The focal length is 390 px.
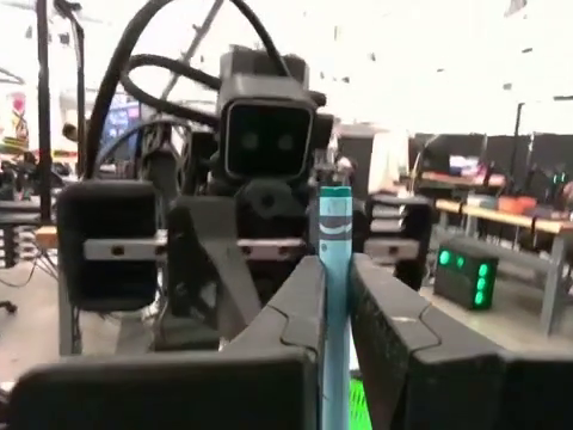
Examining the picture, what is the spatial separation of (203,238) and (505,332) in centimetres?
320.2

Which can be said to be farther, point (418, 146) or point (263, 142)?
point (418, 146)

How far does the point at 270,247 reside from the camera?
19.5 cm

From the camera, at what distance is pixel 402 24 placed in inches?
179.73

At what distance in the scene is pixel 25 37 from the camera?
159.20 inches

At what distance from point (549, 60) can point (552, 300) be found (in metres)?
2.41

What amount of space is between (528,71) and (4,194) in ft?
14.63

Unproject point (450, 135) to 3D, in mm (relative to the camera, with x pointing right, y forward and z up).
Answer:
(1734, 4028, 837)

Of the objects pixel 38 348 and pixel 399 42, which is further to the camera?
pixel 399 42

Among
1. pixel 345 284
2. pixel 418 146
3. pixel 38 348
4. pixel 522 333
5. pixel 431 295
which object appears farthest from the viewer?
pixel 418 146

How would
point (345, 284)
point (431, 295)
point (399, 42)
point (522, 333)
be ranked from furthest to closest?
point (399, 42), point (431, 295), point (522, 333), point (345, 284)

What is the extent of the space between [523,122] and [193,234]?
4.41 metres

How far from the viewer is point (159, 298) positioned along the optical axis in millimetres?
205

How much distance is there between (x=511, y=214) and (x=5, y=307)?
3.70 metres

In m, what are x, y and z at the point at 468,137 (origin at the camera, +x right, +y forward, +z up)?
(1.865, 3.901, 0.788)

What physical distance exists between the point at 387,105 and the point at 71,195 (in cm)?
491.8

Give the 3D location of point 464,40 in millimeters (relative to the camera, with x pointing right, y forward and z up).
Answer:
(1974, 4191, 1931)

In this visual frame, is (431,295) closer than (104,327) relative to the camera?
No

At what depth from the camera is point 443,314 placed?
0.07m

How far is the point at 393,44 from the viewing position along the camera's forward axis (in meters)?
4.65

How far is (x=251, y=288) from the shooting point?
0.14 m

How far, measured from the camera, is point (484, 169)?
3.76 metres

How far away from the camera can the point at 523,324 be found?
2937 millimetres
